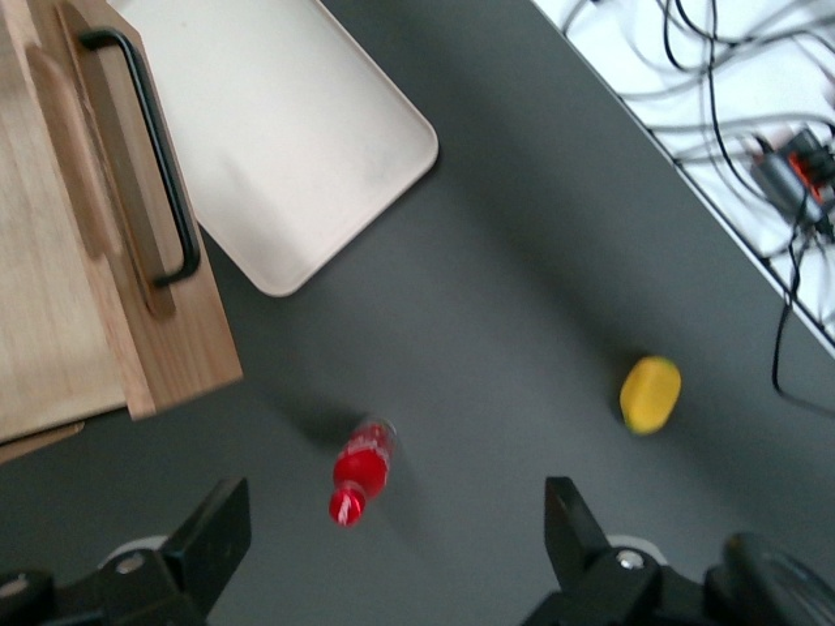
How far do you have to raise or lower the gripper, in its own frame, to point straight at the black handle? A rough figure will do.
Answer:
8 inches up.
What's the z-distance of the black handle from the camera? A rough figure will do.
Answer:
12 inches.
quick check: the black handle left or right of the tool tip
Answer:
Left.
